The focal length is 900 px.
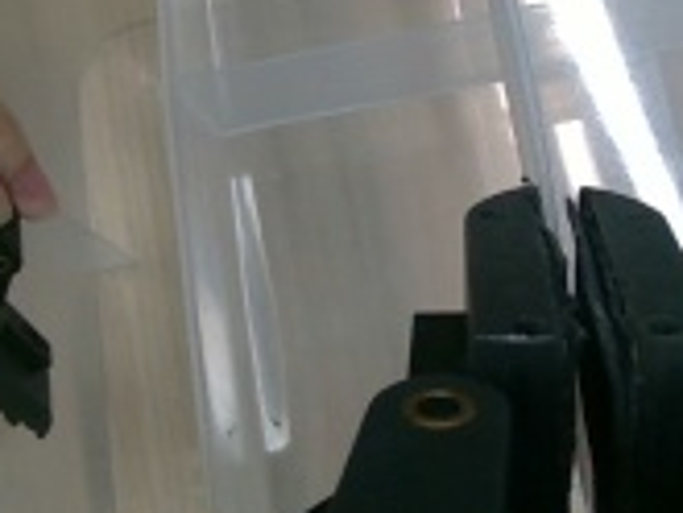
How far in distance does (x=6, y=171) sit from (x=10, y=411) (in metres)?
0.070

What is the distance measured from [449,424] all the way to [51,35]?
0.320 m

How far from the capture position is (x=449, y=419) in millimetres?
73

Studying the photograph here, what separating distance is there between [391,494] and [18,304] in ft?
0.947

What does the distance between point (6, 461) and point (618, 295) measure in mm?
278

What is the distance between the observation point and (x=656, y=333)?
7.7cm

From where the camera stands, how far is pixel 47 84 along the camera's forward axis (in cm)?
34.8

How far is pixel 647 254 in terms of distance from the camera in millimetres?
89

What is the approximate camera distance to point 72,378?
32.0 centimetres

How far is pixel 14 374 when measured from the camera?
24.4cm

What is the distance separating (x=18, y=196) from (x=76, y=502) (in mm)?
131

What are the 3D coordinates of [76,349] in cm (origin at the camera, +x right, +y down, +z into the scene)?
(-8.8, 3.1, 32.3)

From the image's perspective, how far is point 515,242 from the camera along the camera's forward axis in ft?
0.318

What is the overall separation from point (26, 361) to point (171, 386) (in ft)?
0.239

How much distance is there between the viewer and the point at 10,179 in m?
0.217

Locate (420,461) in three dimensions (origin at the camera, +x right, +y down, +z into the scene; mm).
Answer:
(6, 15, 67)

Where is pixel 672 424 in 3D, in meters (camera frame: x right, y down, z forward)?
(0.029, 0.015, 0.075)

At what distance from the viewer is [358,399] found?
28.6 cm
